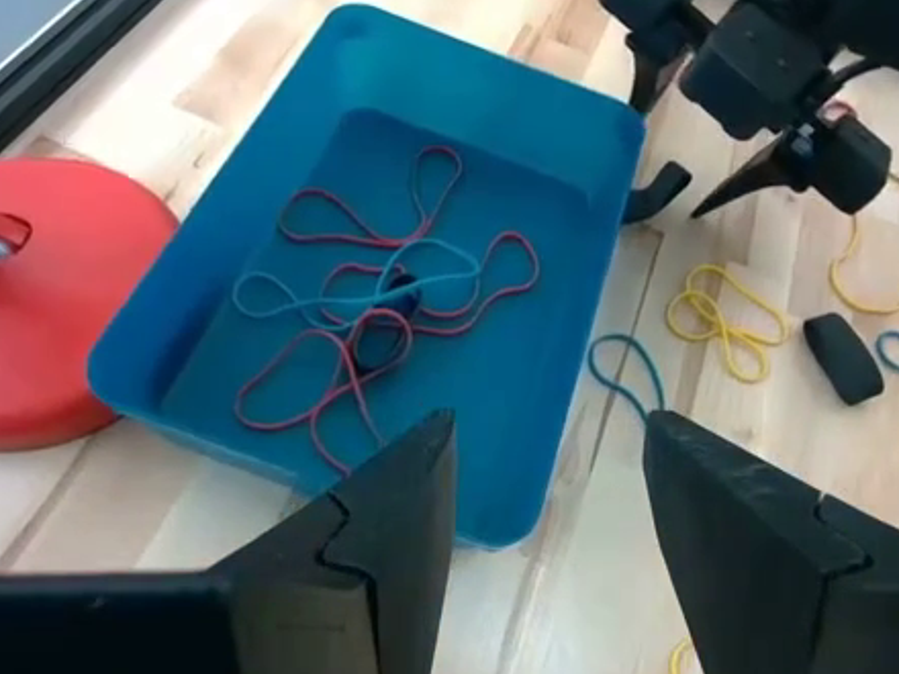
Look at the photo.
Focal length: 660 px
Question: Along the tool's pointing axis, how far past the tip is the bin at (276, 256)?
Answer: Approximately 0.258 meters.

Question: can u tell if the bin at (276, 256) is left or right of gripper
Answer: Left, no doubt.

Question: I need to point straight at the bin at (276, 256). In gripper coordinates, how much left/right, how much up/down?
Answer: You'd move 0.131 meters to the left and 0.034 meters down.

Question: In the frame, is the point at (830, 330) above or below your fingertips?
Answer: In the frame, the point at (830, 330) is above the fingertips.

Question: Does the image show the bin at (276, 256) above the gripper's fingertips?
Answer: Yes.

